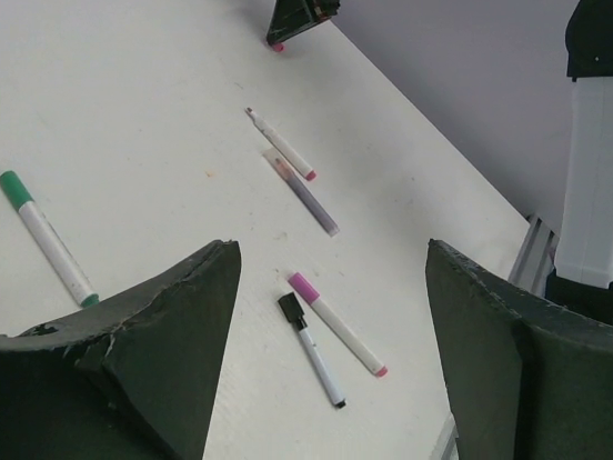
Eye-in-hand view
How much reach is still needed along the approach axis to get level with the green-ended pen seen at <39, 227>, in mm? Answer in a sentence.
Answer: Measured along the approach axis, the fingertips are short of the green-ended pen seen at <39, 227> by 101 mm.
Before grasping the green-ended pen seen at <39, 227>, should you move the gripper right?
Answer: no
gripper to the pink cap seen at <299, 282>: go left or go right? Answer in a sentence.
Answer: The pink cap seen at <299, 282> is positioned to the gripper's left.
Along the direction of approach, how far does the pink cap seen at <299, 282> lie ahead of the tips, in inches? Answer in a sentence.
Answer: Projected onto the approach axis, the distance from the fingertips to the pink cap seen at <299, 282> comes to 4.5 in.
